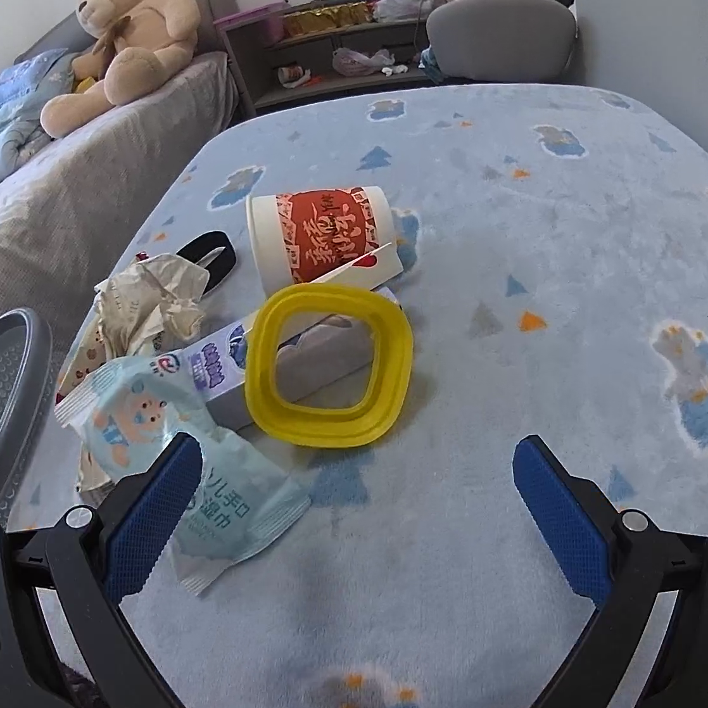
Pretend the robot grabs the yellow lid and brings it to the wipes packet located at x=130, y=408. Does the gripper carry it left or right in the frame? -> left
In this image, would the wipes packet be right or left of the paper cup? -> left
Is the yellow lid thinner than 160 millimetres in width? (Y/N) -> Y
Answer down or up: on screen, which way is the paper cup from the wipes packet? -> up
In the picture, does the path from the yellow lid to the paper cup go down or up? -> up
